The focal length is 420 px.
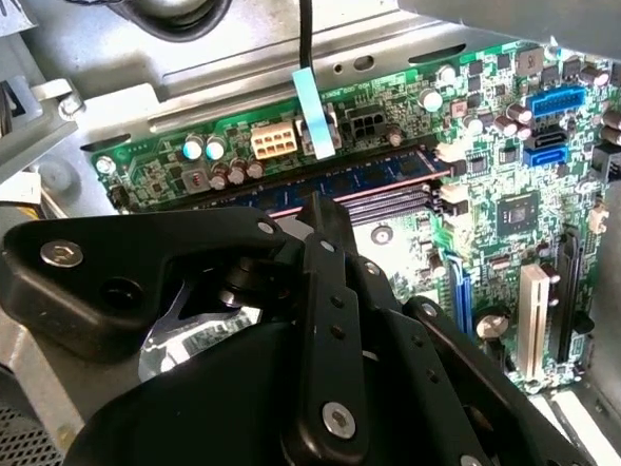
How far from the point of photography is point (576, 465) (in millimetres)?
81

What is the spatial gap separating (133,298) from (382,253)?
0.564 feet

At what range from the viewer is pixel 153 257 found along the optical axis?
80 millimetres

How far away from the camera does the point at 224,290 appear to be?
10.3 cm

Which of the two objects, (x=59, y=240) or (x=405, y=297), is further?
(x=405, y=297)

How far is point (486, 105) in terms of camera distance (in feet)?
0.62

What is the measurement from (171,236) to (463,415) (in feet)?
0.22

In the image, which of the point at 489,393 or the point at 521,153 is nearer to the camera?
the point at 489,393

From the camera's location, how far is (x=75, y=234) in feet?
0.24

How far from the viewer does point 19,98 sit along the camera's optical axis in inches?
6.92

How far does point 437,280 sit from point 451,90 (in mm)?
108

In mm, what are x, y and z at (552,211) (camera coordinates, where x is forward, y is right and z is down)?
(221, 129, -11)

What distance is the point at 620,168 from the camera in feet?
0.66

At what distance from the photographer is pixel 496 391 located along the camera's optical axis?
0.09m

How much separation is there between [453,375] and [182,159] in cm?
14.6

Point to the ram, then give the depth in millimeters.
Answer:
(361, 175), 181 millimeters

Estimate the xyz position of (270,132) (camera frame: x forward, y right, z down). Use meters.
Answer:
(0.177, -0.017, -0.043)

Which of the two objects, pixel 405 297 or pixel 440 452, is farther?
pixel 405 297
